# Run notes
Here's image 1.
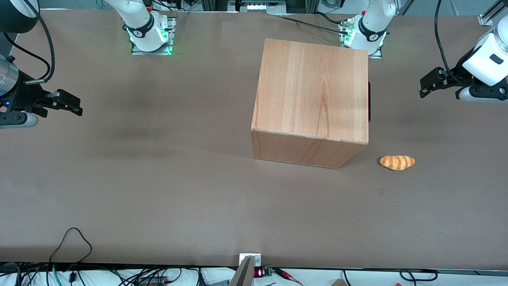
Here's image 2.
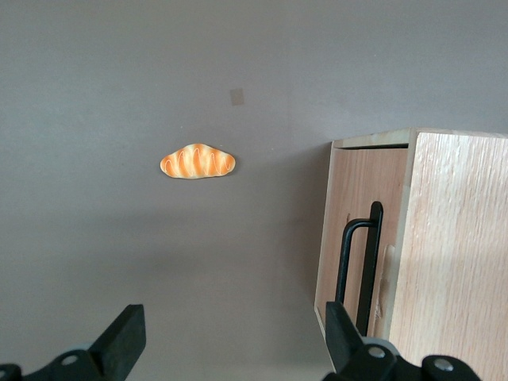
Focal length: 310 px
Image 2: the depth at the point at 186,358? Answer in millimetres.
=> 643 mm
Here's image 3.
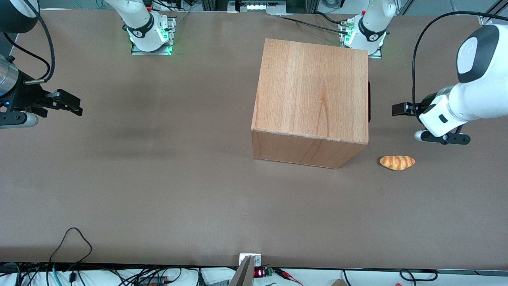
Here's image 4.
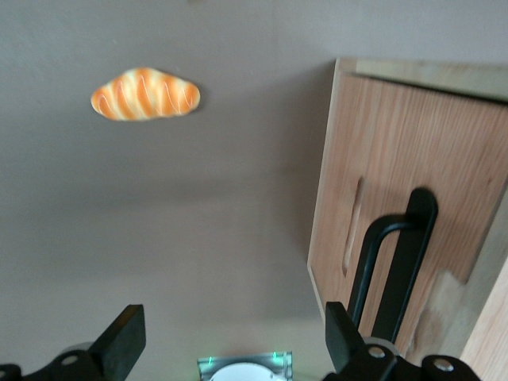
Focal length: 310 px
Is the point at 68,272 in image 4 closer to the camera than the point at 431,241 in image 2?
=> no
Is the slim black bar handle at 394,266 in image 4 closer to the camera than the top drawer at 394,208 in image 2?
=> yes
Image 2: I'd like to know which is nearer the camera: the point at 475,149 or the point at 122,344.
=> the point at 122,344
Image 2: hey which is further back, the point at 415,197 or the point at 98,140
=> the point at 98,140
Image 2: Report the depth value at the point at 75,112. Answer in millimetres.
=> 580 mm
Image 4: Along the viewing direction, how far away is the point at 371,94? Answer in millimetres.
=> 298 mm
